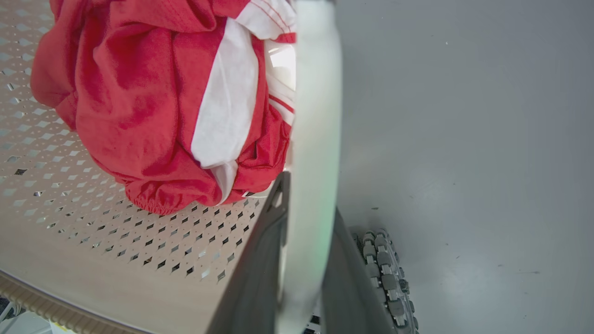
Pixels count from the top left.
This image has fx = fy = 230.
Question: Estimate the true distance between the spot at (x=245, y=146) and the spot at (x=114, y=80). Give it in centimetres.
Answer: 10.4 centimeters

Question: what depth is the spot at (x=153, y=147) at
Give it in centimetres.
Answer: 17.9 centimeters

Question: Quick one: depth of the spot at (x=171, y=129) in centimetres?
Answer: 17.8 centimeters

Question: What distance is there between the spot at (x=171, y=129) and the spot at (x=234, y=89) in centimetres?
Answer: 5.8 centimeters

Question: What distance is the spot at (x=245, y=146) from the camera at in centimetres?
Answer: 19.9 centimeters

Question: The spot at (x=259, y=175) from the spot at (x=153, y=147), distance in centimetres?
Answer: 8.9 centimeters

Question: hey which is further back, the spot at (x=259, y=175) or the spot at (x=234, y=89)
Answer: the spot at (x=259, y=175)

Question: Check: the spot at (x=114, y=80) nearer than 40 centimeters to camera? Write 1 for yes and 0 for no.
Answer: 1

